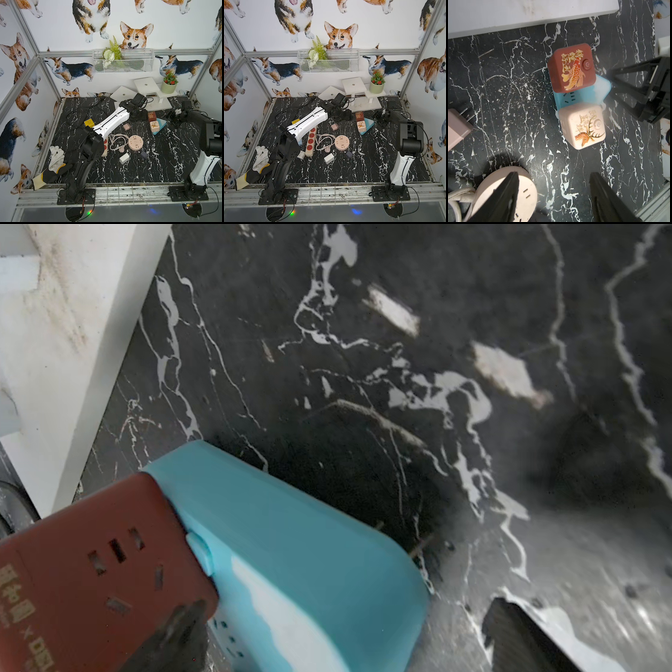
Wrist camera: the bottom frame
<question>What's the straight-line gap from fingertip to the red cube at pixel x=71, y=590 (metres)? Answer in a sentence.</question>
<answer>The gap between the jaw tips and the red cube at pixel x=71, y=590 is about 0.089 m.</answer>
